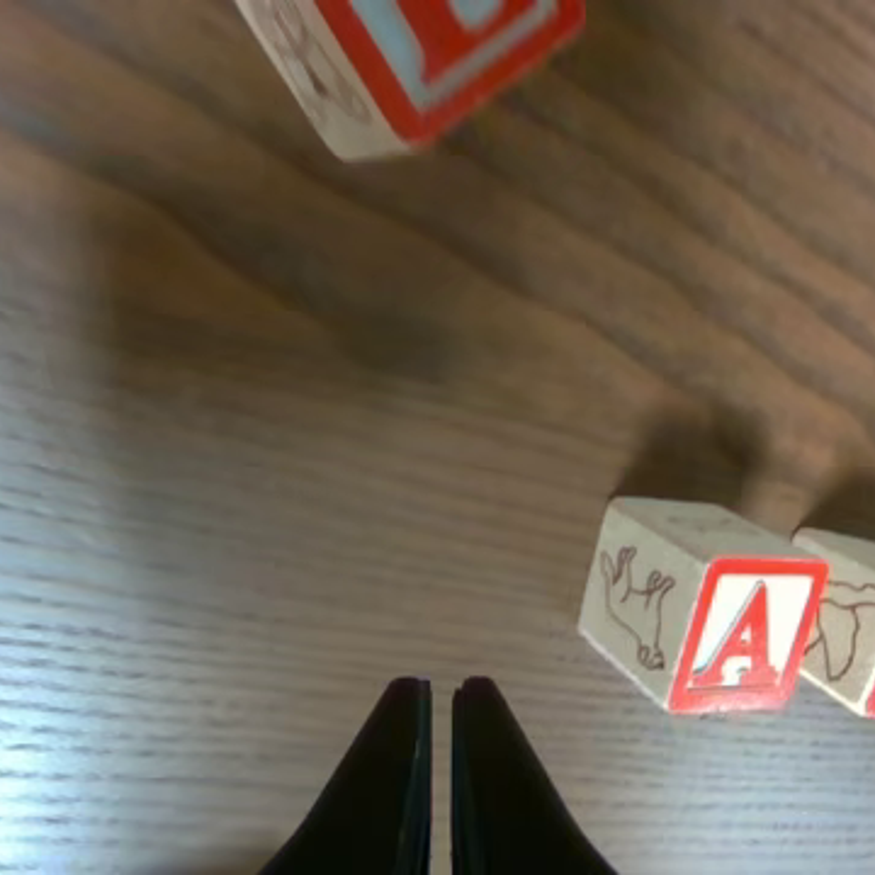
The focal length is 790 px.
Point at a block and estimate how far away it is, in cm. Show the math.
Position in the image: (703, 584)
Endpoints: (589, 579), (802, 639)
Span in pixels = sqrt((802 - 589)**2 + (639 - 579)**2) = 221 px
Real span ~ 4.0 cm
Depth = focal length * real span / span in pixels = 790 * 4.0 / 221 = 14.3 cm
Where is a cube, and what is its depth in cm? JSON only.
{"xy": [390, 64], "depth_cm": 9.0}
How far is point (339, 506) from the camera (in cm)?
13.6
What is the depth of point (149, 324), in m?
0.12
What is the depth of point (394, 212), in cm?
12.6
